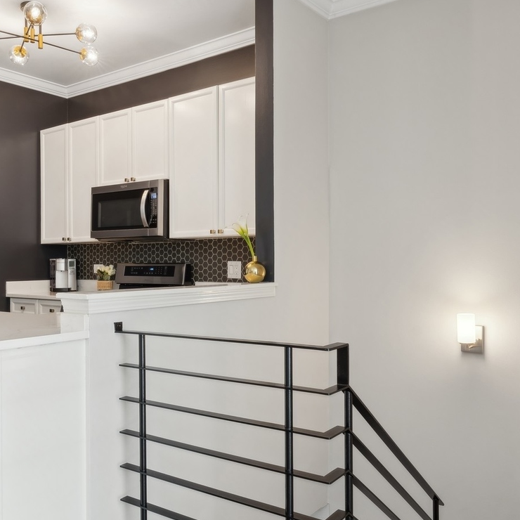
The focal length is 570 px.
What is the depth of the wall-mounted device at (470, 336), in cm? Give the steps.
Edge pixels: (470, 313), (470, 352)
Physical size ≈ 21.2 cm
Size in pixels = 352 − 313 = 39 px
Depth = focal length × physical size ÷ size in pixels = 570 × 21.2 ÷ 39 = 309.8 cm
